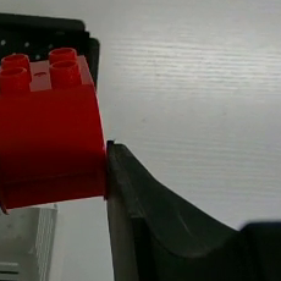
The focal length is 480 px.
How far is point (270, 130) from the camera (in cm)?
38.4
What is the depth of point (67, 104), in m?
0.14
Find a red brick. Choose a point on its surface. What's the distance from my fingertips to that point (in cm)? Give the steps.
Where the fingertips would meet: at (52, 152), depth: about 14.9 cm
Red brick: at (45, 128), depth: about 13.7 cm
Forward = object depth - fingertip depth = 13.7 - 14.9 = -1.2 cm
Right of the fingertips: about -0.1 cm
Down from the fingertips: about -0.8 cm
Straight-line distance = sqrt(forward^2 + right^2 + down^2) = sqrt((-1.2)^2 + (-0.1)^2 + (-0.8)^2) = 1.4 cm
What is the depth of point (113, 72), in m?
0.36
